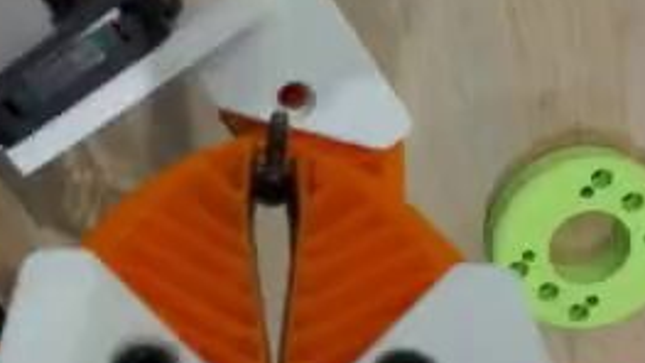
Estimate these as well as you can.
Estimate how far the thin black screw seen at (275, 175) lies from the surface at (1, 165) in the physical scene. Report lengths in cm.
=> 30.1
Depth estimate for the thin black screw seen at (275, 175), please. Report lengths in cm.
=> 18.2
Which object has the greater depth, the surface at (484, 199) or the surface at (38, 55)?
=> surface at (484, 199)
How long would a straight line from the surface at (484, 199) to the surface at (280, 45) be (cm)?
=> 26.0
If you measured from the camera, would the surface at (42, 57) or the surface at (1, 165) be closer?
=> surface at (42, 57)
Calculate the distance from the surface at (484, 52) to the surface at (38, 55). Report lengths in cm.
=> 27.2
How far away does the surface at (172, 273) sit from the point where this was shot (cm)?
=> 16.1
